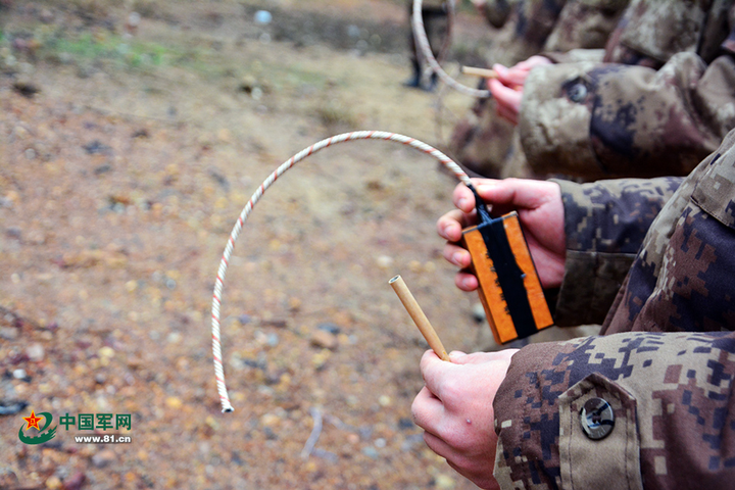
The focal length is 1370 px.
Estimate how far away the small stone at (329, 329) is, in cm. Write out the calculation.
Edge pixels: (318, 324), (340, 331)
True size ≈ 2.5 cm
Size in pixels = √((340 − 318)² + (331 − 324)²) = 23 px
Distance from the camera = focal length × true size ÷ size in pixels = 1370 × 2.5 ÷ 23 = 148.9 cm
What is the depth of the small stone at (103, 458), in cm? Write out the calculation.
Edge pixels: (93, 465), (113, 451)
True size ≈ 2.1 cm
Size in pixels = √((113 − 93)² + (465 − 451)²) = 24 px
Distance from the camera = focal length × true size ÷ size in pixels = 1370 × 2.1 ÷ 24 = 119.9 cm
